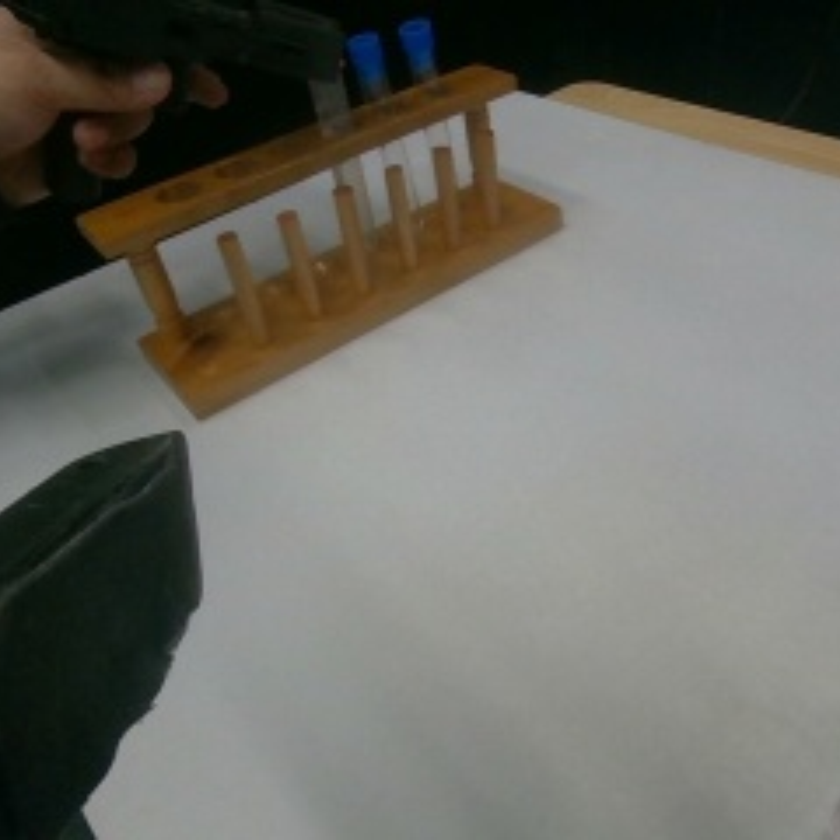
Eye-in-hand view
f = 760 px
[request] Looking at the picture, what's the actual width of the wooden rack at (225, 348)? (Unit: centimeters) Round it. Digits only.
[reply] 10
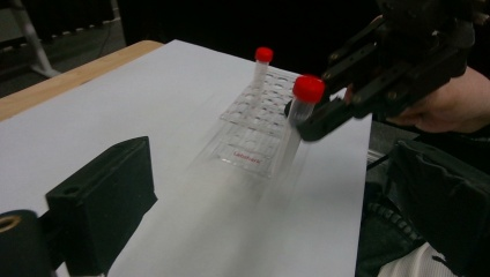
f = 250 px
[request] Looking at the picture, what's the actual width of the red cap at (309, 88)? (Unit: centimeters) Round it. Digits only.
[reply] 2
